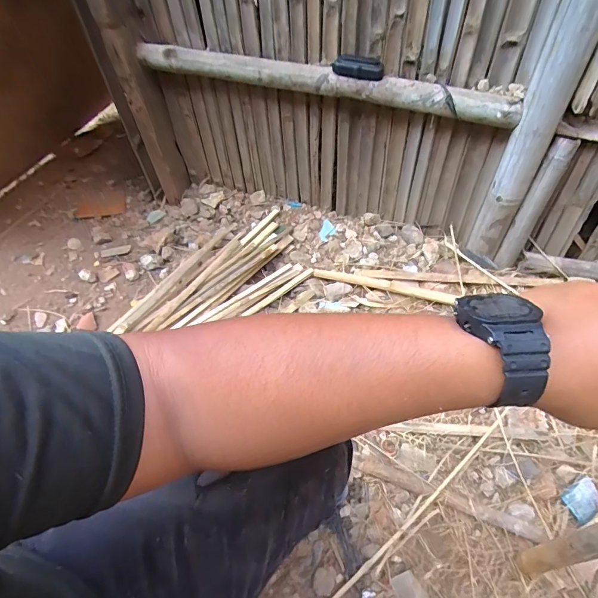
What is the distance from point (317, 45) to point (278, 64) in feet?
0.31

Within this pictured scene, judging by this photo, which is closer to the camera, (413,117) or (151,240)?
(413,117)

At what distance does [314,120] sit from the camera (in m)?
0.94

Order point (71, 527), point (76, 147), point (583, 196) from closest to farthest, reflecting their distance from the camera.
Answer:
point (71, 527) < point (583, 196) < point (76, 147)

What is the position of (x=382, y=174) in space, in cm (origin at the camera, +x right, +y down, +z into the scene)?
(22.7, -34.0, 100.2)

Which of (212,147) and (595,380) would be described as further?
(212,147)

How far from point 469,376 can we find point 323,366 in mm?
79

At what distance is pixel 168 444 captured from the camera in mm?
224

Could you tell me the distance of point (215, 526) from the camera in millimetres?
322

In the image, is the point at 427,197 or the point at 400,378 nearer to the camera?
the point at 400,378

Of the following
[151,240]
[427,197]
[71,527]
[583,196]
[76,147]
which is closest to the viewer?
[71,527]

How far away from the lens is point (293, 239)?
1.09 metres

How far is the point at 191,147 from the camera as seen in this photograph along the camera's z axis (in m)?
1.14

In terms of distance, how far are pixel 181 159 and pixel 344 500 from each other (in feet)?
3.48

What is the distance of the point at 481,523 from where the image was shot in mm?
669

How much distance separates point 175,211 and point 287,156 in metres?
0.42

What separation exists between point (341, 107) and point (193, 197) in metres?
0.58

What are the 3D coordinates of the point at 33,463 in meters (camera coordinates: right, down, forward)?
(-0.129, 0.080, 0.178)

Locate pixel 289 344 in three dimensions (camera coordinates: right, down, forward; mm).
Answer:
(-6, 27, 220)

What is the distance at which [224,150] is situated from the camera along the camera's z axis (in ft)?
3.72

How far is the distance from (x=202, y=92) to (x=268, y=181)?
0.29 meters

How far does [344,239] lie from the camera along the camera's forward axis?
1083mm

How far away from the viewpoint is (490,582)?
2.035 feet
